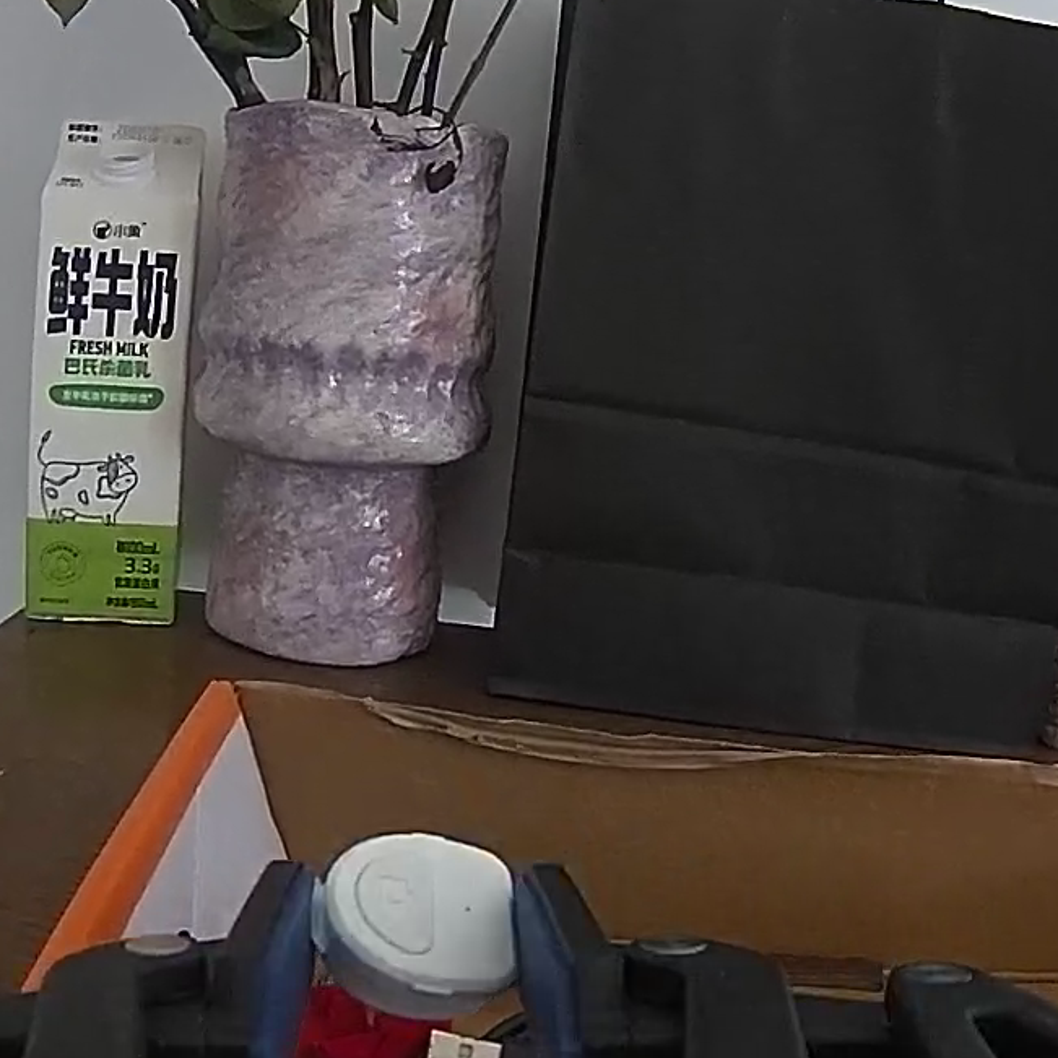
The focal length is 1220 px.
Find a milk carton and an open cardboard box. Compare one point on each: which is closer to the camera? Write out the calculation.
Milk carton: pixel (114, 371), depth ~ 52.6 cm
Open cardboard box: pixel (691, 834), depth ~ 31.3 cm
Compare the depths: 31.3 < 52.6
Answer: open cardboard box
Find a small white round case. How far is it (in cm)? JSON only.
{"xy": [423, 935], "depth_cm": 13.9}
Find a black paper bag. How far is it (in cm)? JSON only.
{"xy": [821, 338], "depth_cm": 47.7}
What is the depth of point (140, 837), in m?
0.224
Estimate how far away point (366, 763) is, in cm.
31.3
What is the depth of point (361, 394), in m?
0.492
